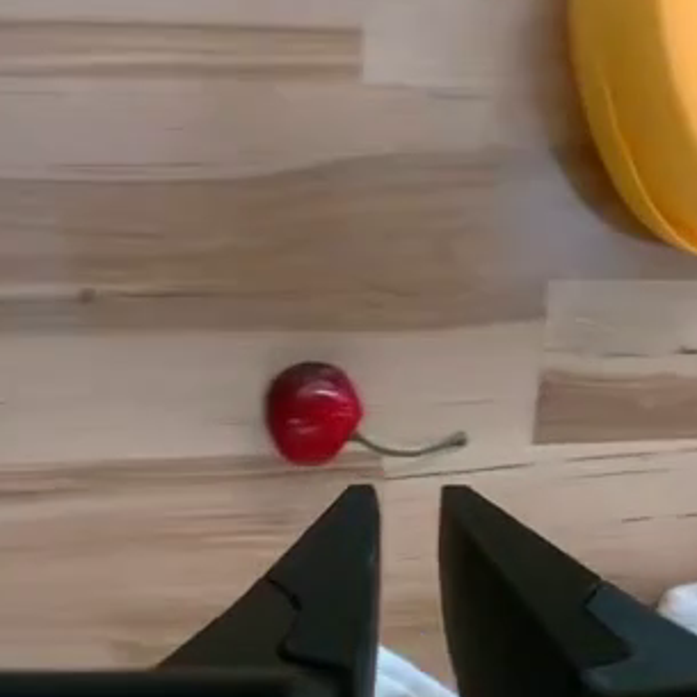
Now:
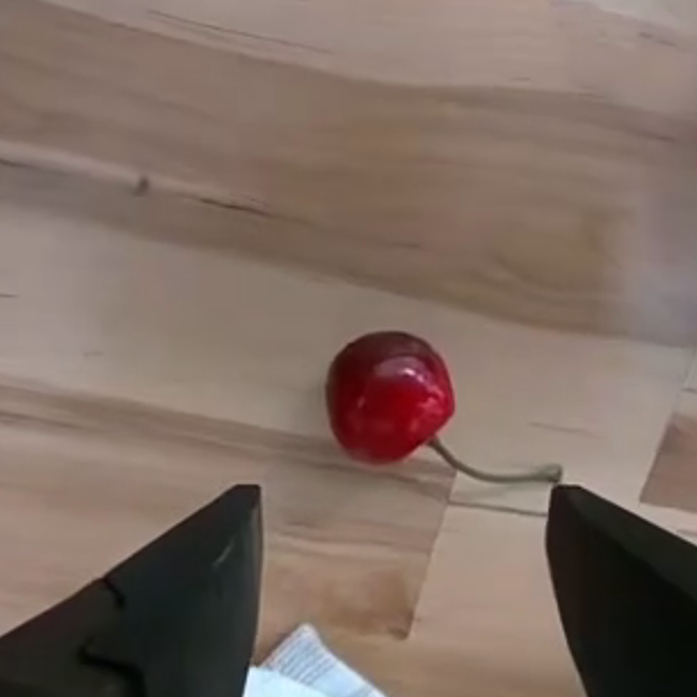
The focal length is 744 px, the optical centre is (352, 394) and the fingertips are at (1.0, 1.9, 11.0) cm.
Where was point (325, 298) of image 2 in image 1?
[248, 347]
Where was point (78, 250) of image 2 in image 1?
[49, 355]
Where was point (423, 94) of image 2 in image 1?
[284, 178]
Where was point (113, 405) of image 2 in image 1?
[102, 466]
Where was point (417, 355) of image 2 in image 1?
[325, 377]
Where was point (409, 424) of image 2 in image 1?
[333, 430]
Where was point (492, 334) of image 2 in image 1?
[388, 344]
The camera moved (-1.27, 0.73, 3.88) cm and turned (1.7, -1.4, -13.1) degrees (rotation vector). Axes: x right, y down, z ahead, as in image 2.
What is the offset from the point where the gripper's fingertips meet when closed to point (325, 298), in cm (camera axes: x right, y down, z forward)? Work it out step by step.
Match in image 1: (248, 347)
Lens distortion: small
Corrected for the turn = (248, 347) rotated by (-1.7, 1.4, 13.1) degrees = (277, 349)
Shift in y = 349 - 298 = 51 px
Pixels from centre = 349 - 394 = -45 px
Depth = (focal length × move down - pixels from centre × move ahead) / shift = (744 × 0.73 - (-45) × 3.88) / 51 = (543.12 - (-174.6)) / 51 = 717.72 / 51 = 14.1 cm
Right of the camera = (x - centre x) × depth / focal length = (325 - 352) × 14.1 / 744 = -0.5 cm
Down from the camera = (y - centre y) × depth / focal length = (298 - 394) × 14.1 / 744 = -1.8 cm
From the fingertips = (right, down, depth) - fingertips = (-0.5, -1.8, 14.1) - (1.0, 1.9, 11.0) = (-1.5, -3.7, 3.1) cm
Would the fingertips close on that exact spot? no
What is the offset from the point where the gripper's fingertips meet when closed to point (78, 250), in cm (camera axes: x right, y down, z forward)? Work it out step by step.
Match in image 1: (49, 355)
Lens distortion: small
Corrected for the turn = (49, 355) rotated by (-1.7, 1.4, 13.1) degrees = (85, 312)
Shift in y = 312 - 250 = 62 px
Pixels from centre = 312 - 394 = -82 px
Depth = (focal length × move down - pixels from centre × move ahead) / shift = (744 × 0.73 - (-82) × 3.88) / 62 = (543.12 - (-318.16)) / 62 = 861.28 / 62 = 13.9 cm
Right of the camera = (x - centre x) × depth / focal length = (78 - 352) × 13.9 / 744 = -5.1 cm
Down from the camera = (y - centre y) × depth / focal length = (250 - 394) × 13.9 / 744 = -2.7 cm
From the fingertips = (right, down, depth) - fingertips = (-5.1, -2.7, 13.9) - (1.0, 1.9, 11.0) = (-6.1, -4.6, 2.9) cm
Would the fingertips close on that exact spot? no
